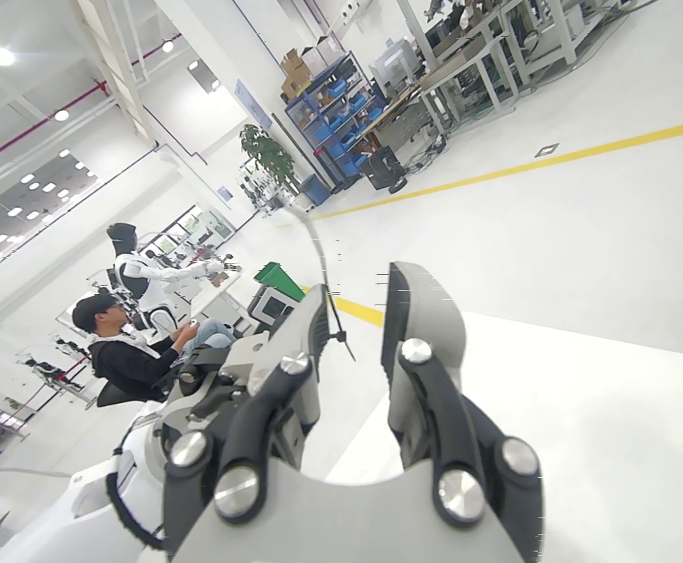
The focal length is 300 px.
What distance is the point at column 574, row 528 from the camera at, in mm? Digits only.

254

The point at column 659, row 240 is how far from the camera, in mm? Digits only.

1107

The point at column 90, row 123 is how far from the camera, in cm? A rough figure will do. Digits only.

576

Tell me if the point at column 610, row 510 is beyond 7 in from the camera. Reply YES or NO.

YES

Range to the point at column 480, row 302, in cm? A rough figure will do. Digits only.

148

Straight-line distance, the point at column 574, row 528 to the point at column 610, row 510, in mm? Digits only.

34

